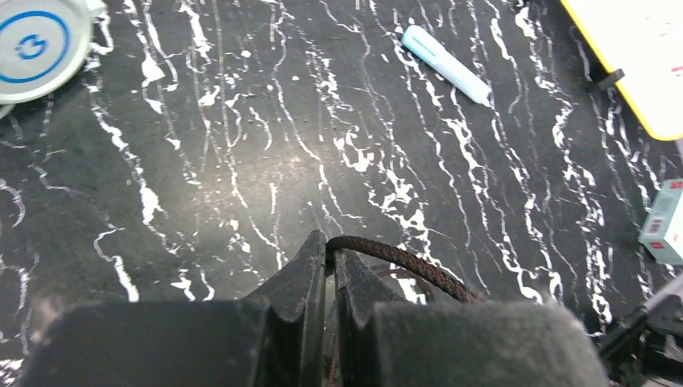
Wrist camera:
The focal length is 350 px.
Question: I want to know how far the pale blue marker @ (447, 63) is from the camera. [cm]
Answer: 37.7 cm

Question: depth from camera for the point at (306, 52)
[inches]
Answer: 13.2 in

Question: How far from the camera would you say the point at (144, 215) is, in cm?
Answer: 27.5 cm

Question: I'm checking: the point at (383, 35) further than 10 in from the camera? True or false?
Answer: true

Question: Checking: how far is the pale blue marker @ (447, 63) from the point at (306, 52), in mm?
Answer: 155 mm

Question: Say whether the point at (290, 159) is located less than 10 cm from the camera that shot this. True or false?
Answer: false

